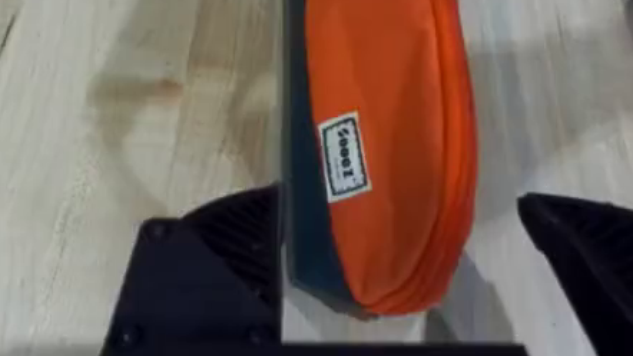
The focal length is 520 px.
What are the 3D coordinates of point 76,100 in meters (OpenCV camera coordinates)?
(-0.118, -0.038, 0.250)

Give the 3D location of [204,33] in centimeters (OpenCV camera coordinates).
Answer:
(-6.3, -8.1, 28.6)

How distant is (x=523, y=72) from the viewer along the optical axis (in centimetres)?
34.1

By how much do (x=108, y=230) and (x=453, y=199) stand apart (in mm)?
150

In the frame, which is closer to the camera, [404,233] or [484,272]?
[404,233]

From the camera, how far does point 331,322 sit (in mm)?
243

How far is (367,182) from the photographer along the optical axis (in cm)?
20.6

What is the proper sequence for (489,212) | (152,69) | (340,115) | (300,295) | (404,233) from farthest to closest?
(489,212) → (152,69) → (300,295) → (340,115) → (404,233)

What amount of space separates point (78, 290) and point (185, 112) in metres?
0.100

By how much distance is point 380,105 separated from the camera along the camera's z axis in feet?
0.672

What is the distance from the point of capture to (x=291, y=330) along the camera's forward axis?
0.236m

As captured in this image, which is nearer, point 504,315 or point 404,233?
point 404,233

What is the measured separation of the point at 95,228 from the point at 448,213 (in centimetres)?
15.3

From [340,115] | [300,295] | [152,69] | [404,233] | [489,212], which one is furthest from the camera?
[489,212]

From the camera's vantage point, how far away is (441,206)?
0.180 meters

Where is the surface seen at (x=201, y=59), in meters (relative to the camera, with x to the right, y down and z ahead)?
(-0.063, -0.065, 0.279)

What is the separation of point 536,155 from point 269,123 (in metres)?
0.161

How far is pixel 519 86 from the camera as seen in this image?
0.336m

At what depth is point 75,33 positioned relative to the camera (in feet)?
0.868

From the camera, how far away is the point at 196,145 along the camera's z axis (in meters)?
0.259

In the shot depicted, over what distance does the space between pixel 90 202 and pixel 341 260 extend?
11.7 centimetres

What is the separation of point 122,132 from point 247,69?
0.076 meters

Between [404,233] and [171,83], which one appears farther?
[171,83]
